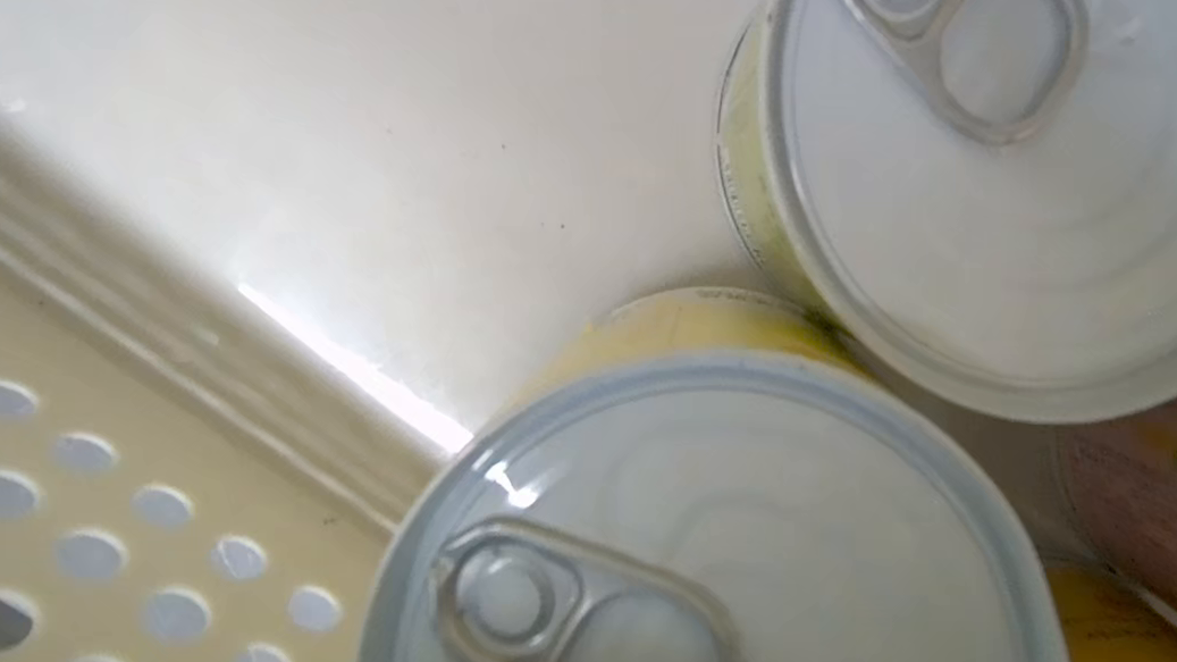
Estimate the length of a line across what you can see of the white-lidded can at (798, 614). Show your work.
Actual span ≈ 6.9 cm
Edges: (369, 614), (1057, 614)
Span in the image = 1057 - 369 = 688 px
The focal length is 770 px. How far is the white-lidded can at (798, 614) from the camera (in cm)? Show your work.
Depth = focal length · actual span / span in the image = 770 · 6.9 / 688 = 7.7 cm
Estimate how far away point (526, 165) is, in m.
0.15
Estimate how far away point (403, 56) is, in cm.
14.5
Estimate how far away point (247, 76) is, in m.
0.14
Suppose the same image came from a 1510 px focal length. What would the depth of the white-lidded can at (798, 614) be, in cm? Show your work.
Depth = focal length · actual span / span in the image = 1510 · 6.9 / 688 = 15.1 cm
